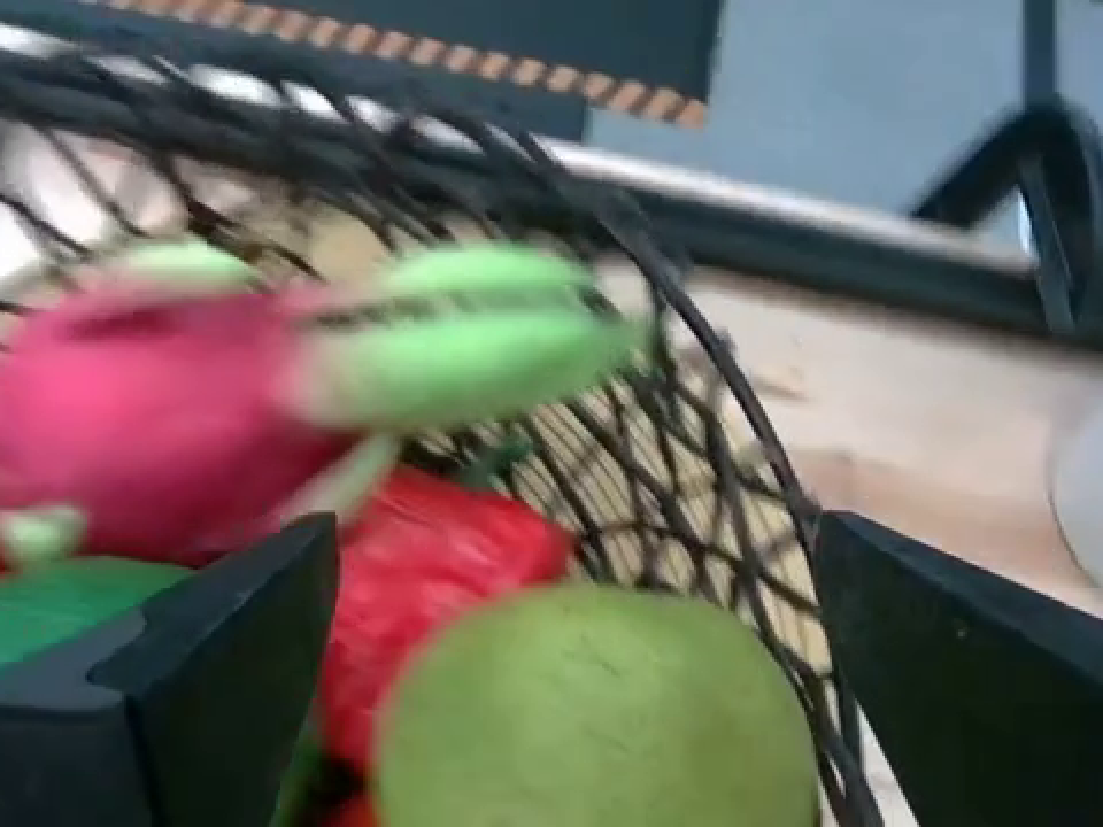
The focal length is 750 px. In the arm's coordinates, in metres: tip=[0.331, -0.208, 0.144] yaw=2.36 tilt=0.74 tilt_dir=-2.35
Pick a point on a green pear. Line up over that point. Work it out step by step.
Green pear: pixel (594, 715)
Spot straight below the gripper: (559, 583)
Offset right in the picture ≈ 0.005 m
Offset up in the picture ≈ -0.023 m
Picture right, in the arm's axes = (cos(yaw), sin(yaw)) = (cos(2.36), sin(2.36)) = (-0.710, 0.704)
Picture up, in the arm's axes = (-sin(yaw), cos(yaw)) = (-0.704, -0.710)
Move = offset right × picture right + offset up × picture up = 0.005 × (-0.710, 0.704) + (-0.023) × (-0.704, -0.710) = (0.013, 0.020) m
Target = tip + move = (0.331, -0.208) + (0.013, 0.020) = (0.344, -0.188) m
Length of the move = √(0.013² + 0.020²) = 0.024 m
Lined up before the move (within 0.02 m)? 0.024 ≥ 0.02, so no
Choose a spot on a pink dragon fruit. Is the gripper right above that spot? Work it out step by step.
Pink dragon fruit: pixel (157, 414)
Spot straight below the gripper: (559, 583)
Offset right in the picture ≈ -0.082 m
Offset up in the picture ≈ 0.034 m
Picture right, in the arm's axes = (cos(yaw), sin(yaw)) = (cos(2.36), sin(2.36)) = (-0.710, 0.704)
Picture up, in the arm's axes = (-sin(yaw), cos(yaw)) = (-0.704, -0.710)
Move = offset right × picture right + offset up × picture up = -0.082 × (-0.710, 0.704) + 0.034 × (-0.704, -0.710) = (0.034, -0.082) m
Target = tip + move = (0.331, -0.208) + (0.034, -0.082) = (0.365, -0.290) m
Length of the move = √(0.034² + (-0.082)²) = 0.089 m
Lined up (within 0.02 m)? 0.089 ≥ 0.02, so no
